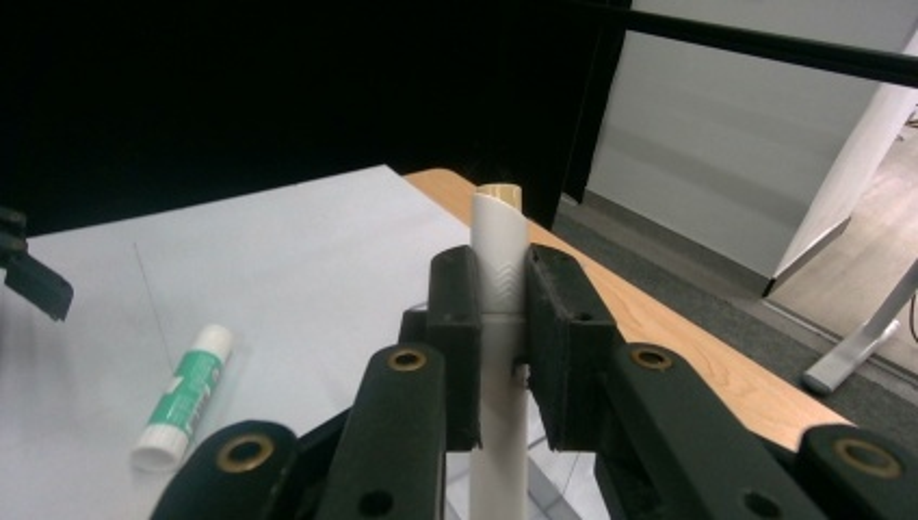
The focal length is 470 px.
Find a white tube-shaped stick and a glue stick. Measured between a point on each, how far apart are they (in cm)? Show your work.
White tube-shaped stick: at (499, 482), depth ≈ 9.0 cm
Glue stick: at (156, 453), depth ≈ 25.8 cm
Difference in the image plane ≈ 18.6 cm
Depth difference = 25.8 - 9.0 = 16.8 cm
Total distance = √(difference in the image plane² + depth difference²) = √(18.6² + 16.8²) = 25.1 cm
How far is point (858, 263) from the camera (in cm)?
172.4
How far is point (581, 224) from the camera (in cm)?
182.2
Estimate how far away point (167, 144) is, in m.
0.77
